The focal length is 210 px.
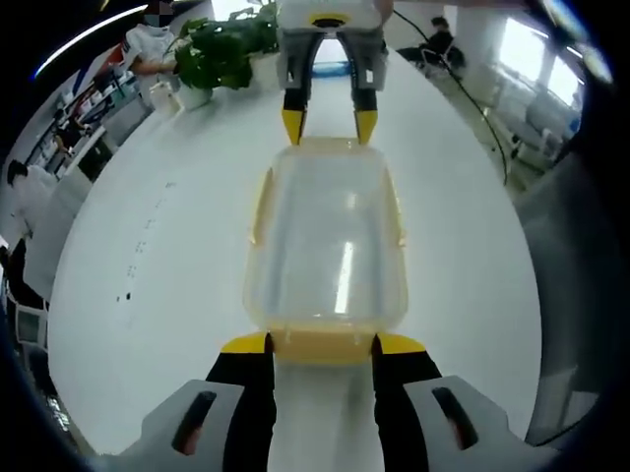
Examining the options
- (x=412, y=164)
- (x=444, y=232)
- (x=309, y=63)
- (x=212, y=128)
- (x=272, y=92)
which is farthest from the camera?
(x=272, y=92)

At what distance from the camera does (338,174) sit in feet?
0.842

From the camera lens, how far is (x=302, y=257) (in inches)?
7.94

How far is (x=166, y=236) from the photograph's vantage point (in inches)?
9.53

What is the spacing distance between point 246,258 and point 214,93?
680 mm

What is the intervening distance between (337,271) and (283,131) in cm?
27.9

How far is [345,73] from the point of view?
0.491m

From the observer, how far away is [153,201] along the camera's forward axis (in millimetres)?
284

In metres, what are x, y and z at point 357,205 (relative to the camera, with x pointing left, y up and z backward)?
(-0.041, 0.035, -0.231)

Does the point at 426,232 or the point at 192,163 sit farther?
the point at 192,163

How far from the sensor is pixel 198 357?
0.164 meters

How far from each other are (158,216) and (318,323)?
0.297 m

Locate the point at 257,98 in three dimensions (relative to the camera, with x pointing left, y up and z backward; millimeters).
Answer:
(166, 358, -441)

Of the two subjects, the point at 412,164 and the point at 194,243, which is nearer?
the point at 194,243

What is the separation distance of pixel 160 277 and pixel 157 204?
0.150 metres

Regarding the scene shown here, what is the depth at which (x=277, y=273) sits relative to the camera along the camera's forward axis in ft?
0.640

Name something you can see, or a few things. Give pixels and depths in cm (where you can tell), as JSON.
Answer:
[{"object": "white table", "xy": [148, 295], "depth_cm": 19.8}, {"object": "clear food container", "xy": [328, 236]}, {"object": "green plant", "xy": [221, 53]}]

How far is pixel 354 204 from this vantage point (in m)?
0.232
